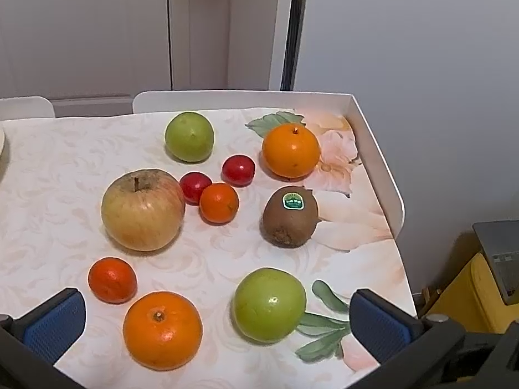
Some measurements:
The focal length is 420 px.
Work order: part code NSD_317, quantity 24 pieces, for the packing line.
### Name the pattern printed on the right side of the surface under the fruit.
Flowers and green leaves

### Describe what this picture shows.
Various round fruits and small red and orange tomato-like items are spread out on a pale surface, with a gripper's jaws at the lower edges.

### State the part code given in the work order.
The part code is NSD_317.

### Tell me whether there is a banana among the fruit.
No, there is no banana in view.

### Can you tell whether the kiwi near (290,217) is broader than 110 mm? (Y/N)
N

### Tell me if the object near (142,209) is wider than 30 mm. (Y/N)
Y

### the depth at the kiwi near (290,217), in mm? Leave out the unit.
354

